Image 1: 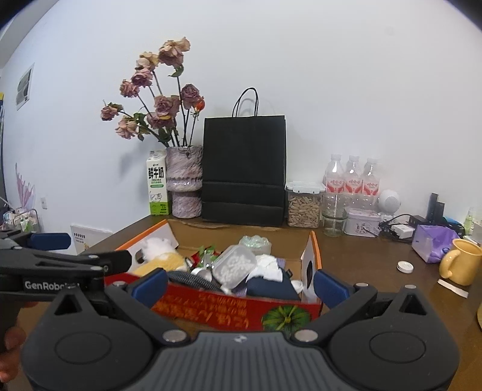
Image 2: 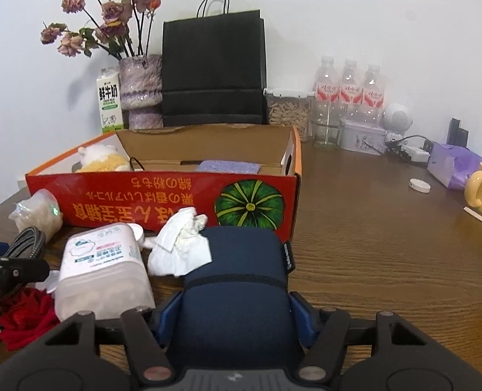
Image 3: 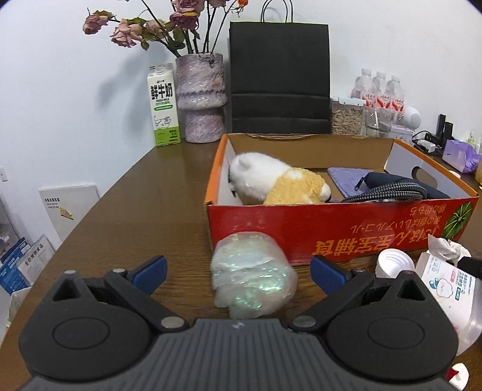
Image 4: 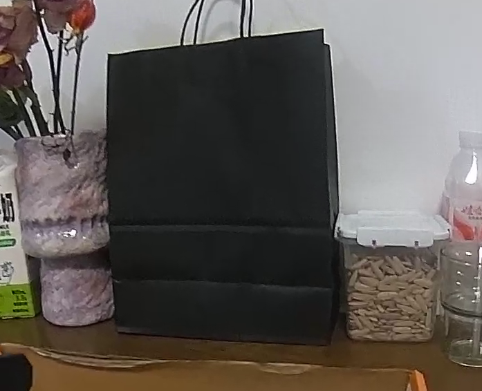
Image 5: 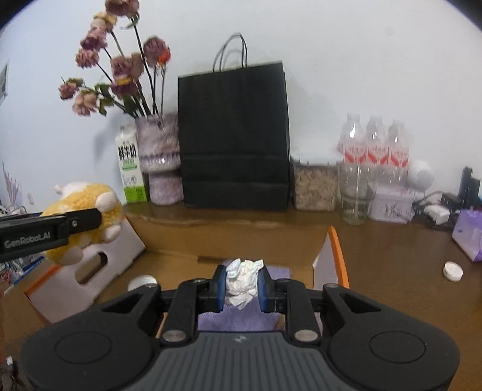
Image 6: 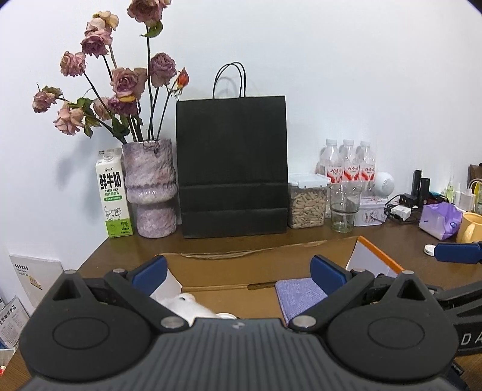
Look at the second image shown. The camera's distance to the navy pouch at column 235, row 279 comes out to 5.0 inches.
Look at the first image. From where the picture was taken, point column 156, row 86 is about 29.4 inches away.
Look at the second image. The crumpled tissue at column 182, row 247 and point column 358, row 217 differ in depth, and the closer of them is the crumpled tissue at column 182, row 247.
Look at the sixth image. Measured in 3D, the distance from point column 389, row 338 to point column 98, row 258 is 21.4 inches.
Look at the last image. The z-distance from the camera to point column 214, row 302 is 12.3 inches.
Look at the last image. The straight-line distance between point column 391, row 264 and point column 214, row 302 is 10.4 inches.
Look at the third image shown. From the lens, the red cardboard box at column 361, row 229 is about 6.8 inches away.
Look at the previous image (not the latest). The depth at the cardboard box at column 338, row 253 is 8.7 inches.
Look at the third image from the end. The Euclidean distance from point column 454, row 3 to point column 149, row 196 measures 16.9 inches.
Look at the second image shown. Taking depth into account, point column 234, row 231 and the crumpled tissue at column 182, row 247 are 1.3 inches apart.
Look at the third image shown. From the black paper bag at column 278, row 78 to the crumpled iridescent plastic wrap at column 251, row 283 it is 20.5 inches.
